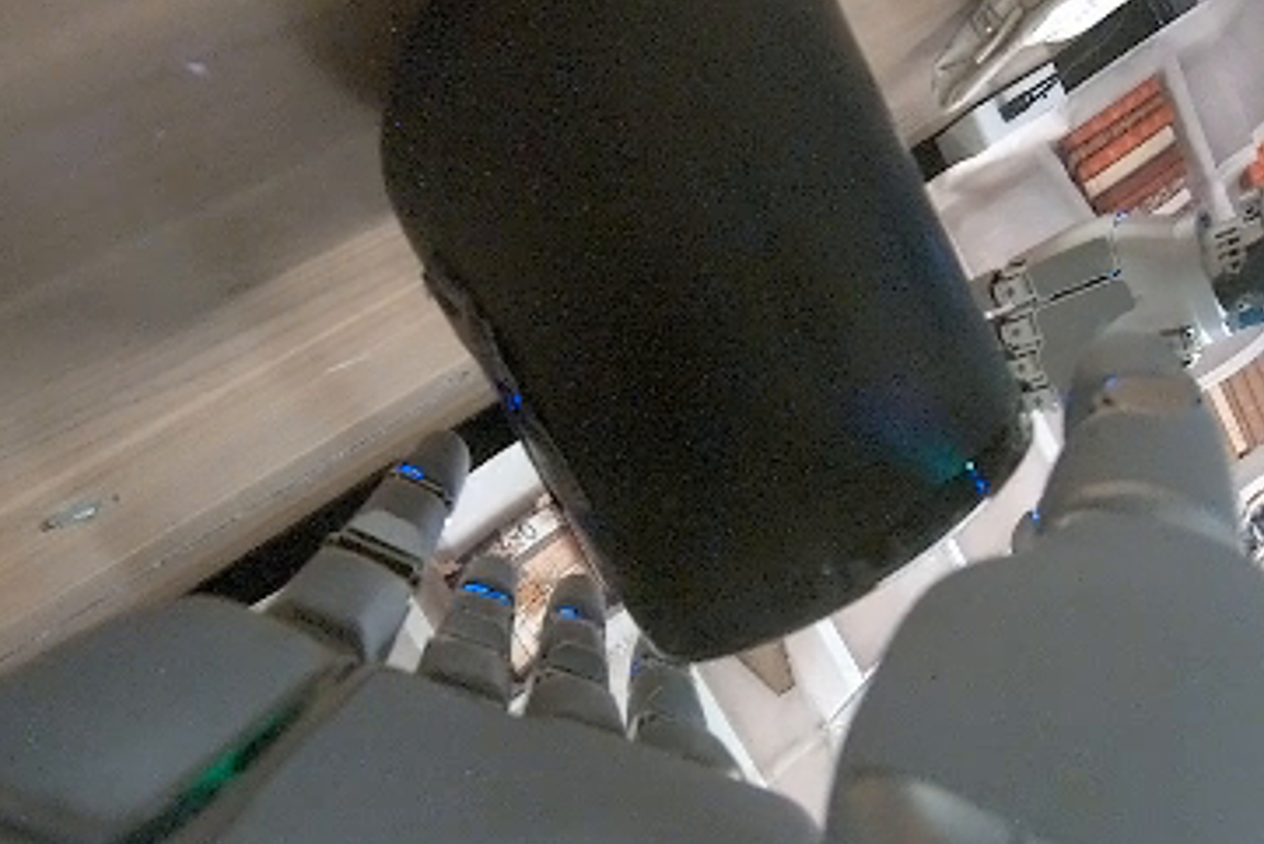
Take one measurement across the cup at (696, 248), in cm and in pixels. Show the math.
Physical size ≈ 8.2 cm
Edge pixels: (480, 360), (901, 144)
Apparent size = √((901 − 480)² + (360 − 144)²) = 473 px
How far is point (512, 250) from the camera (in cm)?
12.8
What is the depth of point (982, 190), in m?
0.968
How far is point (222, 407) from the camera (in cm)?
25.8
